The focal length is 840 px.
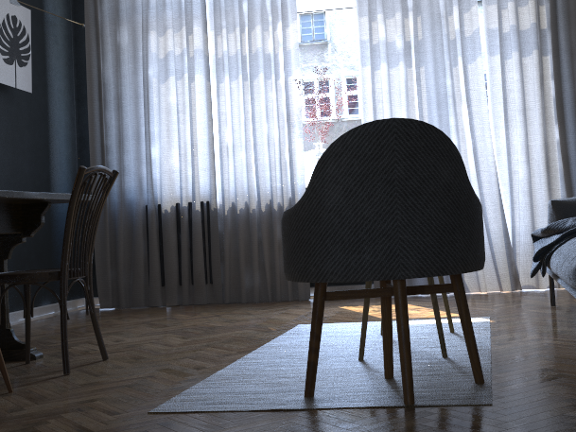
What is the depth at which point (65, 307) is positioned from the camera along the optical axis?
3.43 meters

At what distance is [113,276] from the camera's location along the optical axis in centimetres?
632

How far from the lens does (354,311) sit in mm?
4988

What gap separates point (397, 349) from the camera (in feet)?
11.1

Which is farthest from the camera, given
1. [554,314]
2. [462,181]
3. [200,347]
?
[554,314]

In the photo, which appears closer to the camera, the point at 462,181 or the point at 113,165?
the point at 462,181

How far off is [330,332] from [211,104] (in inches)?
100

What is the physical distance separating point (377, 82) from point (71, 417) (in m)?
3.77

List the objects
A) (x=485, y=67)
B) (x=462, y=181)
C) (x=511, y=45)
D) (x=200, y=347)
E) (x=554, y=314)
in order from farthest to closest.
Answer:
(x=485, y=67) > (x=511, y=45) > (x=554, y=314) > (x=200, y=347) > (x=462, y=181)

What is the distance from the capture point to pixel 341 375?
2892mm

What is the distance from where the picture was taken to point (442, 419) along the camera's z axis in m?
2.18

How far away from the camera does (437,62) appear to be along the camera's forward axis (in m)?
5.69

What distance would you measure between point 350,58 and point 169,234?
1871 millimetres

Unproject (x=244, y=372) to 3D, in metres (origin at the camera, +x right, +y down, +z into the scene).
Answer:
(-0.15, 0.57, 3.09)

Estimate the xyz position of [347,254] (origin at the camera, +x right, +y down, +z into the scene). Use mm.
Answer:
(171, 111, 2401)

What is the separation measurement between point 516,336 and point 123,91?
381 cm

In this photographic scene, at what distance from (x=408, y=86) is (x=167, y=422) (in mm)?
3825

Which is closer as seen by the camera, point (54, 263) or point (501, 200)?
point (501, 200)

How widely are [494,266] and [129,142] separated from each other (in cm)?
279

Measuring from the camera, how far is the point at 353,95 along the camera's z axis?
6.26m

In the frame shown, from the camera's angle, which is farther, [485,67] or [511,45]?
[485,67]

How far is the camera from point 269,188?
6018 mm

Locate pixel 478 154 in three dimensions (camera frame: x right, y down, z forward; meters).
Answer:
(1.29, -0.42, 5.60)
